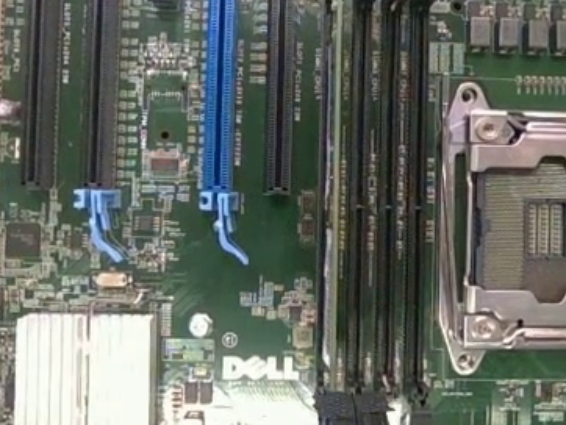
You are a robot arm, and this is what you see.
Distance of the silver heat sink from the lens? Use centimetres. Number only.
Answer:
21.1
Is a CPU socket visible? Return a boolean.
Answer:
True
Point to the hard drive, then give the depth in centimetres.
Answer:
Hard drive not found
